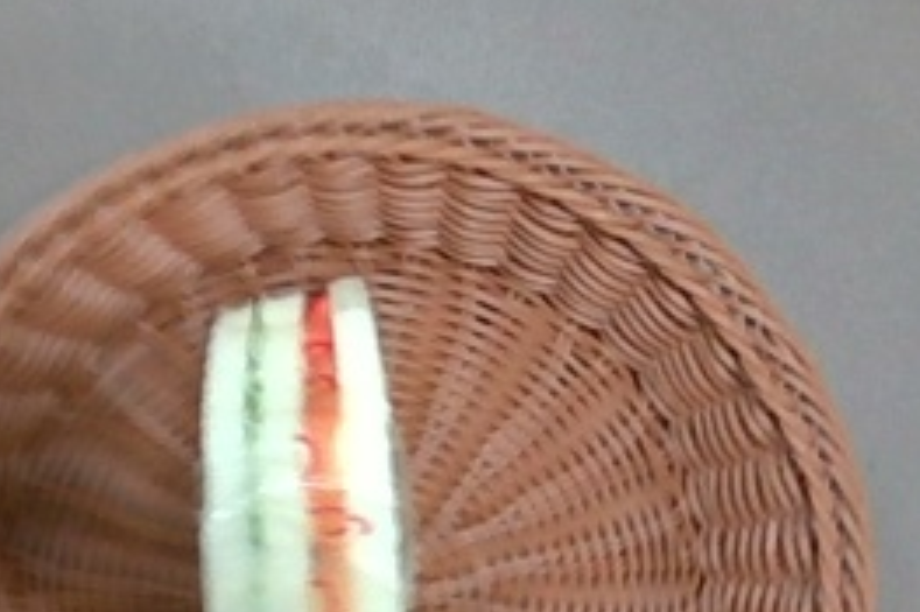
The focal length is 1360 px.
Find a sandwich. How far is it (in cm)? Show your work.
Pixel: (309, 543)
Edges: (199, 550), (405, 538)
Apparent size = sqrt((405 - 199)^2 + (550 - 538)^2) = 206 px
Physical size ≈ 5.3 cm
Distance from the camera = focal length * physical size / apparent size = 1360 * 5.3 / 206 = 35.0 cm
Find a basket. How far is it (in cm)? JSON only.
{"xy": [645, 557], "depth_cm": 42.5}
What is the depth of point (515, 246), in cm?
40.0
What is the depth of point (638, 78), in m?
0.42
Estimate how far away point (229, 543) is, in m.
0.35
